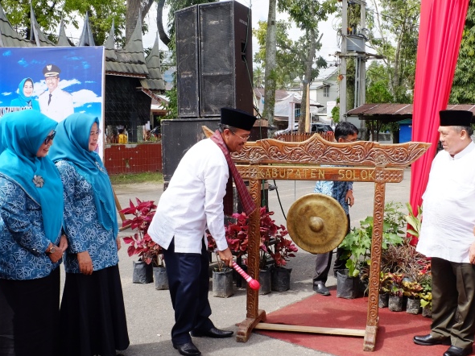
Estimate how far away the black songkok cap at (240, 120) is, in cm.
380.0
